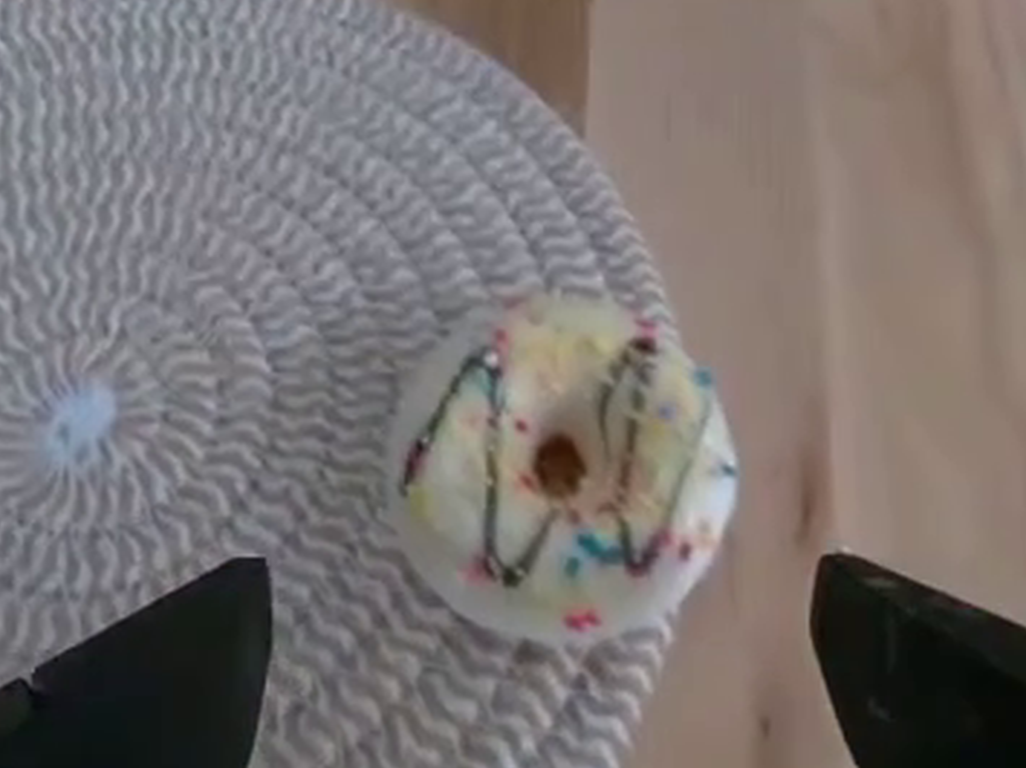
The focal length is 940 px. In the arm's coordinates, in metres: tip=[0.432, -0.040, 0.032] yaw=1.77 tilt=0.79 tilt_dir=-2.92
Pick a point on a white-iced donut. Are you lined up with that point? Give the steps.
White-iced donut: at (567, 469)
Spot straight below the gripper: (551, 622)
Offset right in the picture ≈ 0.003 m
Offset up in the picture ≈ 0.020 m
Picture right, in the arm's axes = (cos(yaw), sin(yaw)) = (cos(1.77), sin(1.77)) = (-0.198, 0.980)
Picture up, in the arm's axes = (-sin(yaw), cos(yaw)) = (-0.980, -0.198)
Move = offset right · picture right + offset up · picture up = 0.003 · (-0.198, 0.980) + 0.020 · (-0.980, -0.198) = (-0.020, -0.001) m
Target = tip + move = (0.432, -0.040) + (-0.020, -0.001) = (0.412, -0.041) m
Distance to move = √((-0.020)² + (-0.001)²) = 0.02002 m
Lined up (within 0.02 m)? 0.02002 ≥ 0.02, so no
